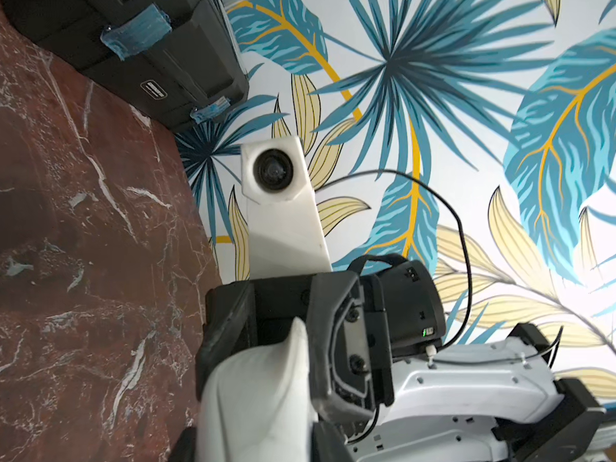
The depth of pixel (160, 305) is 17.1 in.
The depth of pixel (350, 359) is 6.3 in.
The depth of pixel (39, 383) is 9.0 in.
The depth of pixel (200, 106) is 23.5 in.
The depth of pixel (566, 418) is 13.9 in.
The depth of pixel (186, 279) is 21.1 in.
